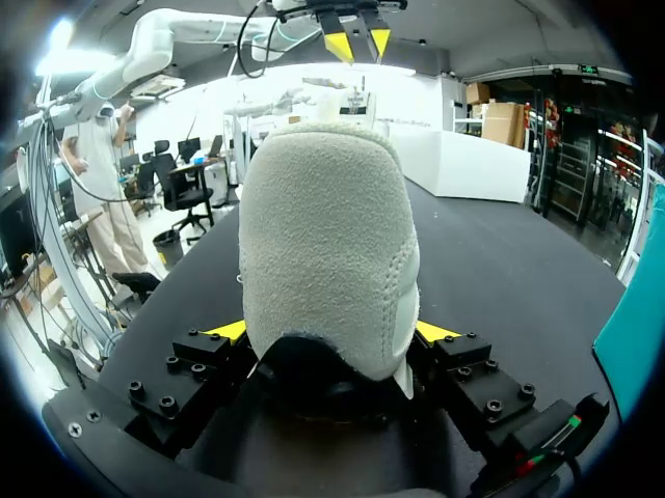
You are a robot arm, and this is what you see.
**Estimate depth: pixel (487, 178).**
About 40.0 cm.

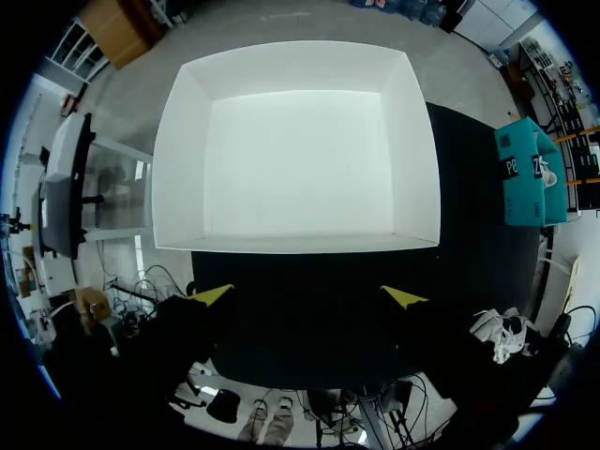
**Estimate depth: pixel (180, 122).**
About 25.2 cm.

